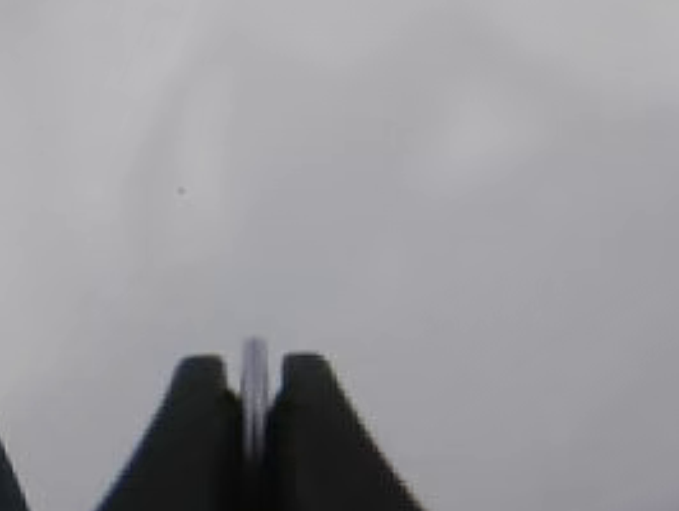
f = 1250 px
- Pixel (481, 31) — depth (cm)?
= 41.6
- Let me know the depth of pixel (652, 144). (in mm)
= 361
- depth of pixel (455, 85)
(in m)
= 0.406
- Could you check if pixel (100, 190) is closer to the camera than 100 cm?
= Yes.
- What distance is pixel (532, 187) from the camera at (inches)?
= 14.6
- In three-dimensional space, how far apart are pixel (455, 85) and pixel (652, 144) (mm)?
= 72
